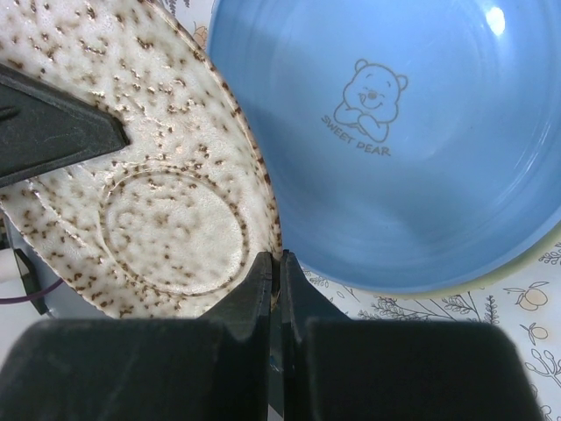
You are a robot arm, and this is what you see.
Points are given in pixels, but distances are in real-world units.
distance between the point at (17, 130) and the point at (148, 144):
4.6 cm
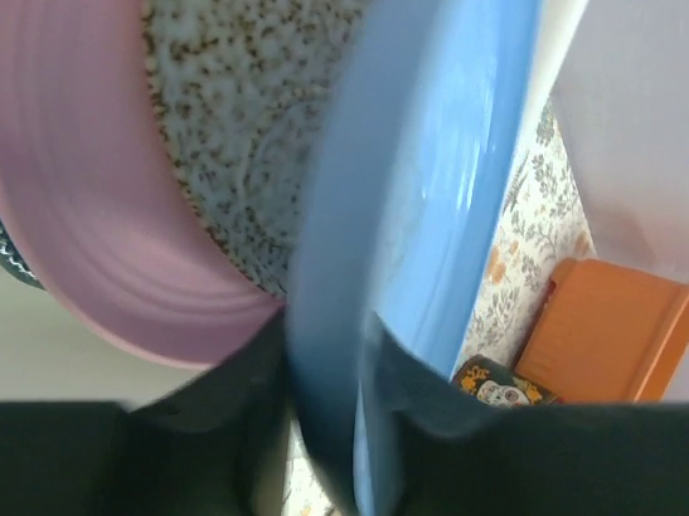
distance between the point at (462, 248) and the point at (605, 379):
51.2 cm
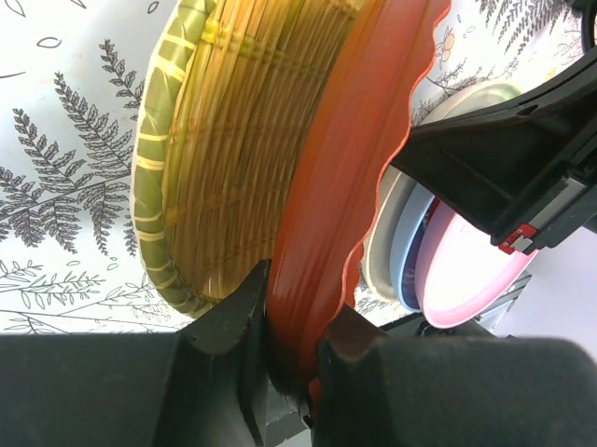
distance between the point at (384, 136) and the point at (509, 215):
15.5 cm
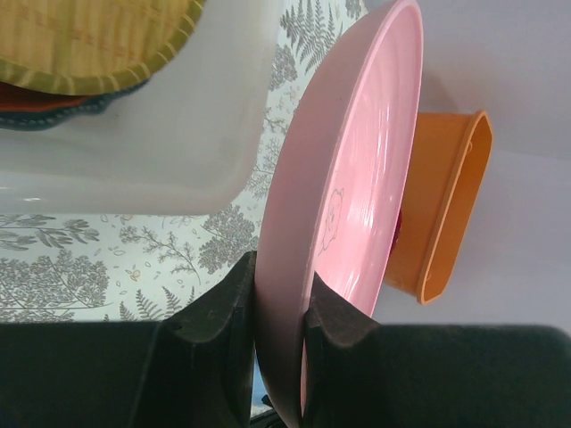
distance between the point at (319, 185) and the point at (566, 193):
94.7 cm
